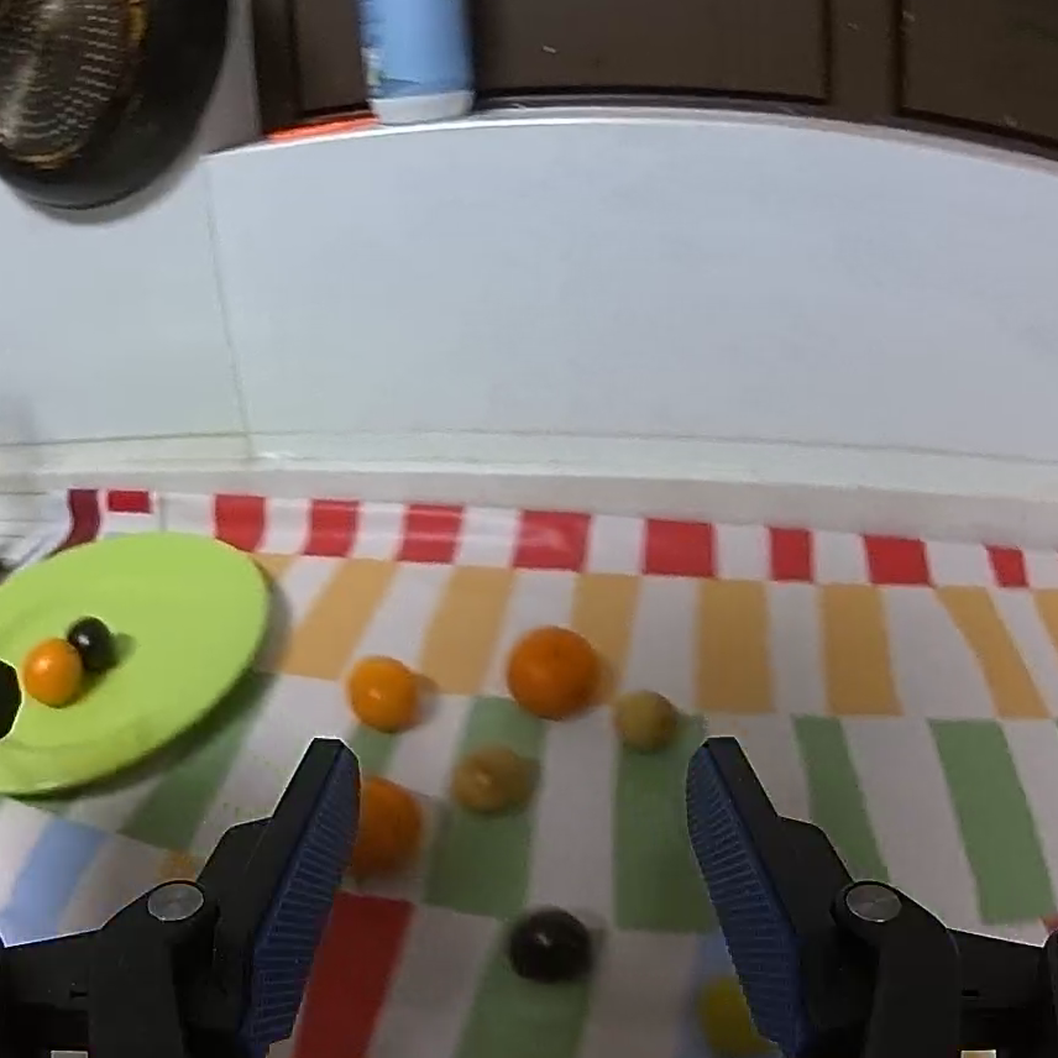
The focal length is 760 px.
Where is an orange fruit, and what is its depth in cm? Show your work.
Pixel: (556, 668)
Endpoints: (507, 672), (600, 672)
Size in the image = 600 - 507 = 93 px
Physical size ≈ 4.0 cm
Distance = focal length * physical size / size in the image = 760 * 4.0 / 93 = 32.7 cm
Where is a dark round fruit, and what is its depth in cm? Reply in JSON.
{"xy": [549, 946], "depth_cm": 21.9}
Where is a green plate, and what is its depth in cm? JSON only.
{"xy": [186, 606], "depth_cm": 40.8}
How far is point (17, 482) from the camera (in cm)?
51.4
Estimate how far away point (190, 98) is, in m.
0.348
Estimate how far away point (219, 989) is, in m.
0.065
